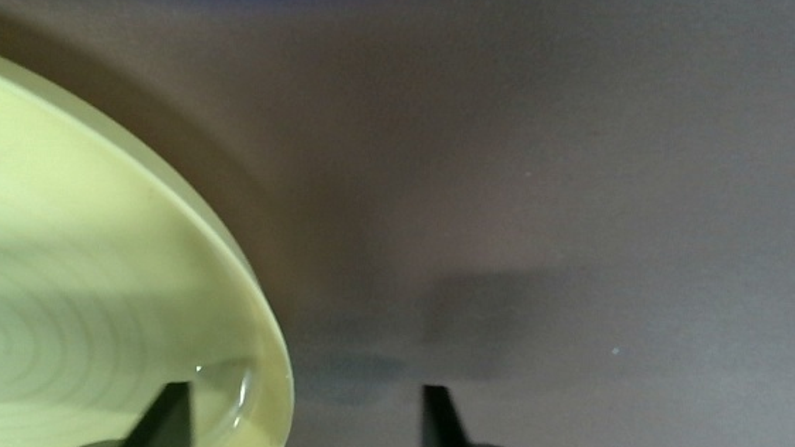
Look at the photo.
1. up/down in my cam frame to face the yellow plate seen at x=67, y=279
Up
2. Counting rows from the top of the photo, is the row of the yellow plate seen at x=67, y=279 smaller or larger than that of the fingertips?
Smaller
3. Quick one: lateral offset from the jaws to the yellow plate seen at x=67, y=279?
0.058 meters to the left
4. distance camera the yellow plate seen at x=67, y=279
Roughly 0.135 meters
